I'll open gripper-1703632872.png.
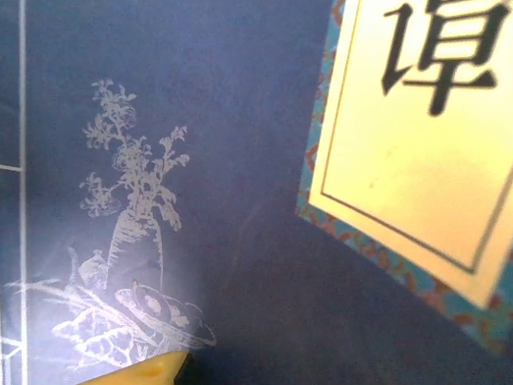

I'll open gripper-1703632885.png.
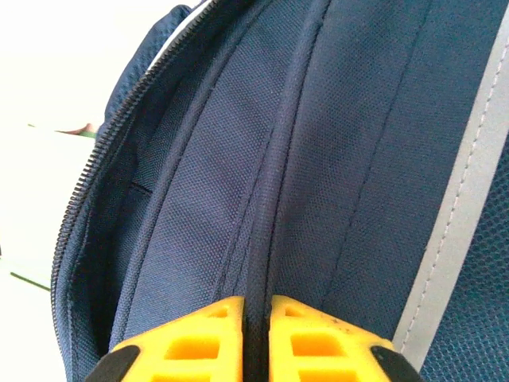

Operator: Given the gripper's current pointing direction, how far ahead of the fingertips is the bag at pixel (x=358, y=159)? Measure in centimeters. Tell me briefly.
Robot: Approximately 2.5 cm.
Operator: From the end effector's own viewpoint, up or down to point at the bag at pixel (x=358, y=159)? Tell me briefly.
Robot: I'd say up.
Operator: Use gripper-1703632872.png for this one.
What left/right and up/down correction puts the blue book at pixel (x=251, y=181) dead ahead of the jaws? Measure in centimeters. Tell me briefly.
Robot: The move is 0.1 cm to the right and 4.7 cm up.
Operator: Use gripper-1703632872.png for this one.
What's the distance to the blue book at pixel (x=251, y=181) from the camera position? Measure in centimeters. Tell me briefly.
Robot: About 7.5 cm.
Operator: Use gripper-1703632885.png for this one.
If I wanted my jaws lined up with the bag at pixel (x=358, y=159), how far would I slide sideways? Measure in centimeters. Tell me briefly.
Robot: Estimate: 3.2 cm to the right.
